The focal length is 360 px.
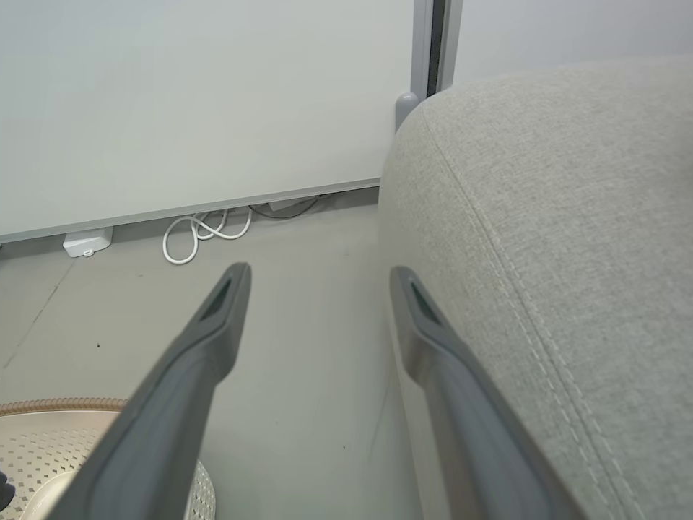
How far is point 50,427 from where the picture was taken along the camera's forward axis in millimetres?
356

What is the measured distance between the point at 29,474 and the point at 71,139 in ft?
1.742

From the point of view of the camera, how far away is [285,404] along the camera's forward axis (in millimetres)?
488

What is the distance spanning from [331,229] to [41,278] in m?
0.641

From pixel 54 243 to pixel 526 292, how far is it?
1.009 metres

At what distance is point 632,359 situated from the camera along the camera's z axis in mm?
137

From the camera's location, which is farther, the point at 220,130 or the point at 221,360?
the point at 220,130

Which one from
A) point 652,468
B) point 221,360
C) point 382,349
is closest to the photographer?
point 221,360

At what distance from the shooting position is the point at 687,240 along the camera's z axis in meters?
0.159

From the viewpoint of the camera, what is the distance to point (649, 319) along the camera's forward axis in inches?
5.63

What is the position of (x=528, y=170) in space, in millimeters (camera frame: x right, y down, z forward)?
(112, -56, 224)

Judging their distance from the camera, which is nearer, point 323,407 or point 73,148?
point 323,407

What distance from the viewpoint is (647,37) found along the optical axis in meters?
0.604

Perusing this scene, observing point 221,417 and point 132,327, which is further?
point 132,327

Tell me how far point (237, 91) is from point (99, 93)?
0.746 feet

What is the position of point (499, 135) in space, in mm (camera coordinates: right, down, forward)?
(111, -91, 262)

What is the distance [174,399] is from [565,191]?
0.217 metres

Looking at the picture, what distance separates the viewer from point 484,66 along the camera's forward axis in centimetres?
60.9

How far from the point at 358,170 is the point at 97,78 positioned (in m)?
0.477

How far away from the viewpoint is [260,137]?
2.095 feet

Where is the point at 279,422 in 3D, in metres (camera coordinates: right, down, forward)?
(-0.091, 0.220, 0.469)

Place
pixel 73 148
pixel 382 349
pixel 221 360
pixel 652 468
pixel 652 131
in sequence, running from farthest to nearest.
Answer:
pixel 73 148 > pixel 382 349 > pixel 652 131 > pixel 652 468 > pixel 221 360

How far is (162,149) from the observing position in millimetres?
626
